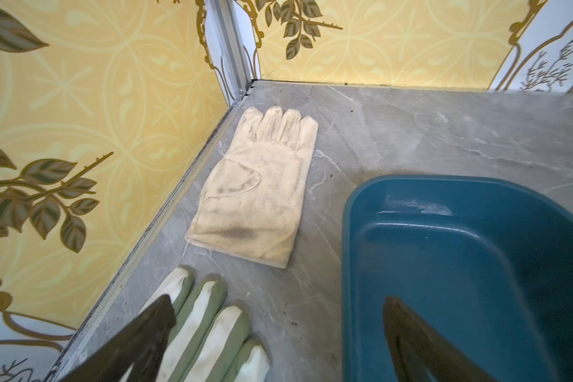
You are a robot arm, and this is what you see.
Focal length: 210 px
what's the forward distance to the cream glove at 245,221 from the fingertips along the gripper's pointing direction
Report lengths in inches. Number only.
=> 6.1
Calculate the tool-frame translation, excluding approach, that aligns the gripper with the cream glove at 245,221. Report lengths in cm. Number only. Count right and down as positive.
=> [-3.5, 6.9]
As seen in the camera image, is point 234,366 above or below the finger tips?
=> below
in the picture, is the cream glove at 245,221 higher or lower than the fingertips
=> higher
